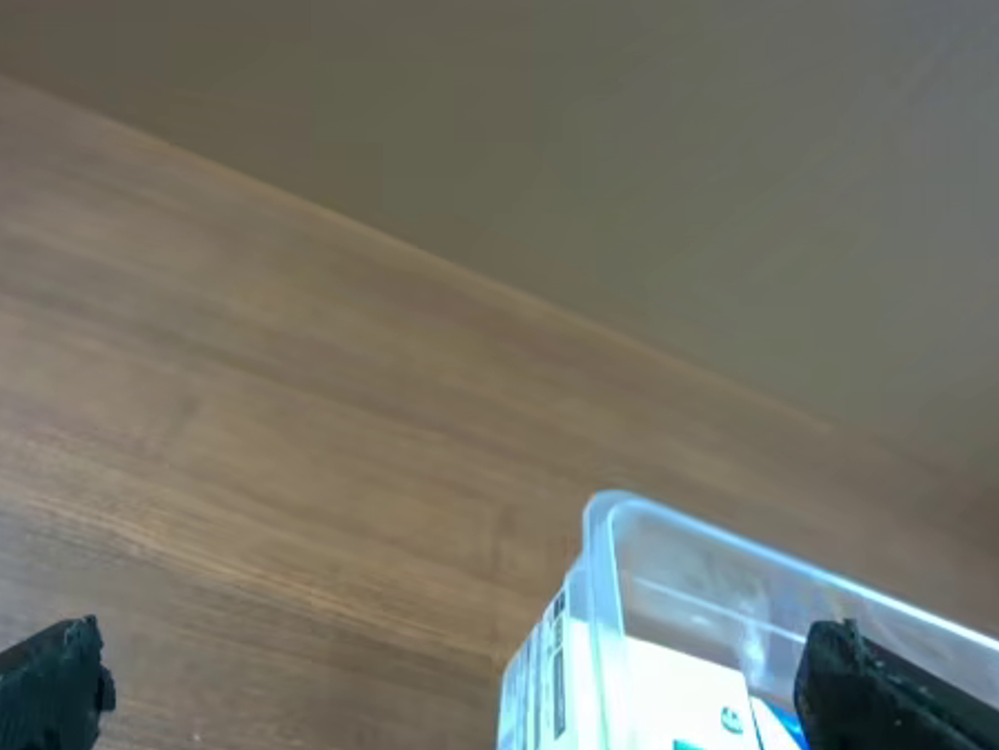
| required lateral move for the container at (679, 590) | Right |
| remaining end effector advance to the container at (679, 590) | 6.1 inches |
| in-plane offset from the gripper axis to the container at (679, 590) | Right 3.5 inches; down 4.8 inches |
